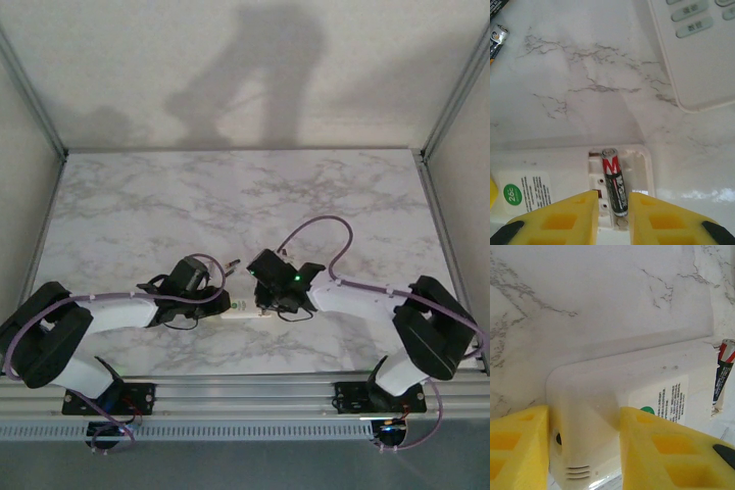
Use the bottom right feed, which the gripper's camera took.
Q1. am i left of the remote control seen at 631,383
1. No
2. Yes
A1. 2

